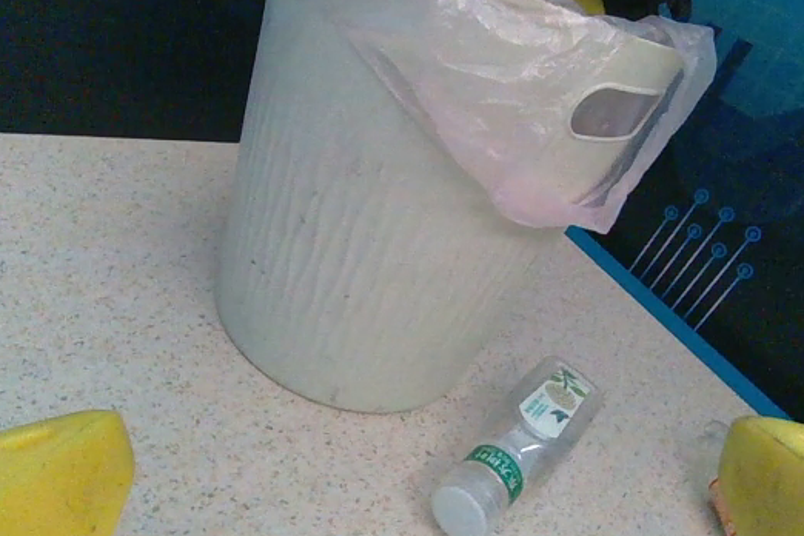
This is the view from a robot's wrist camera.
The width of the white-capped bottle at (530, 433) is 5.0cm.
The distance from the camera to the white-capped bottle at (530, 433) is 39.0cm.
